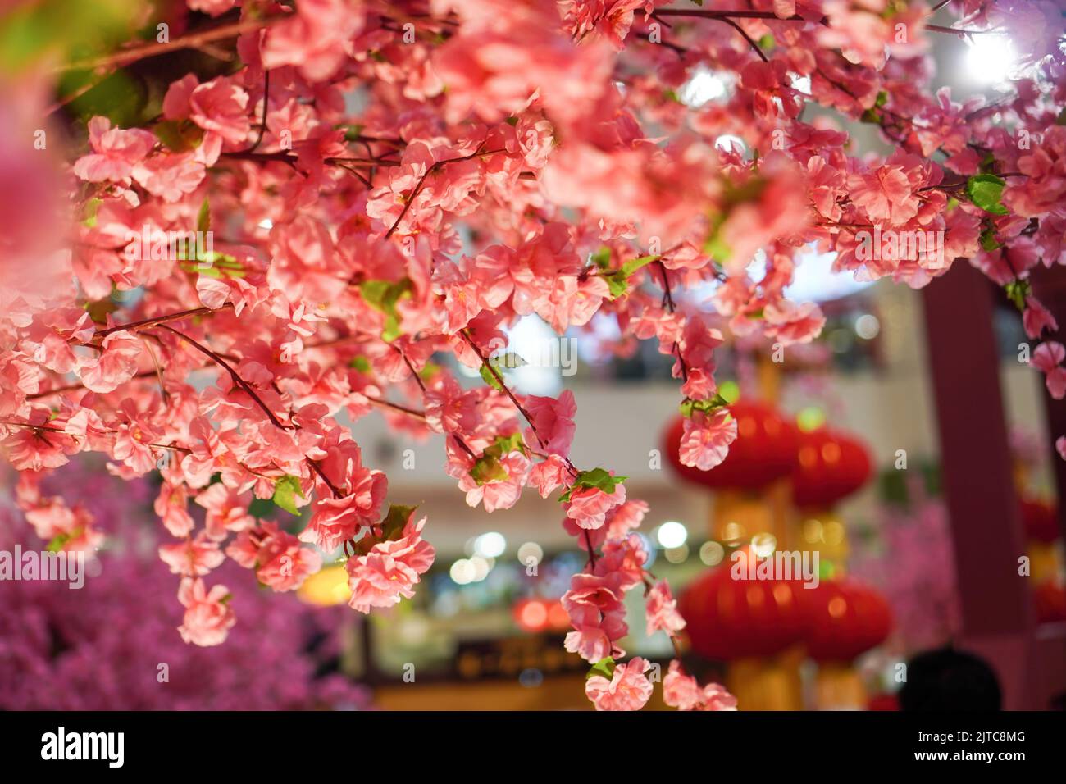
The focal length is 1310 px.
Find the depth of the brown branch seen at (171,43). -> Depth: 765 mm.
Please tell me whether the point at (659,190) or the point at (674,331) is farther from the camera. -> Probably the point at (674,331).
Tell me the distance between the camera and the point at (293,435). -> Its depth is about 898 mm.
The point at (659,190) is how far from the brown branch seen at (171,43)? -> It comes to 308 mm.
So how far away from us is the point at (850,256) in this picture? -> Around 979 mm.
